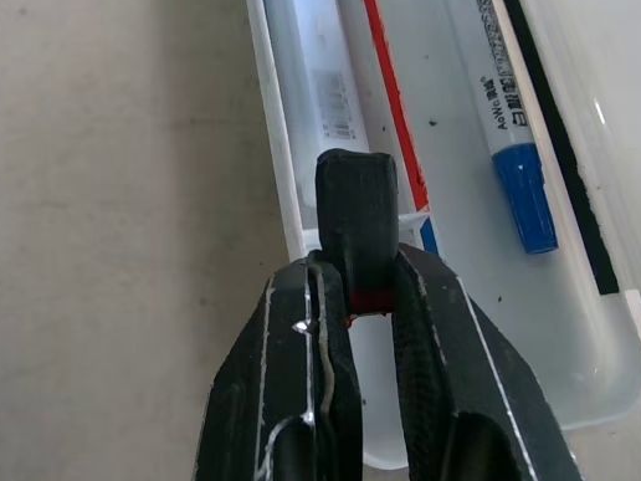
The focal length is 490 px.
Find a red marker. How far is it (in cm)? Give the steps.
Position in the image: (355, 214)
Endpoints: (354, 152), (362, 313)
Span in pixels = √((362 − 354)² + (313 − 152)²) = 161 px
Physical span ≈ 3.1 cm
Distance from the camera = focal length × physical span ÷ span in pixels = 490 × 3.1 ÷ 161 = 9.4 cm
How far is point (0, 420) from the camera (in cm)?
12.5
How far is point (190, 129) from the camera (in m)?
0.153
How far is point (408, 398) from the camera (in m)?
0.076
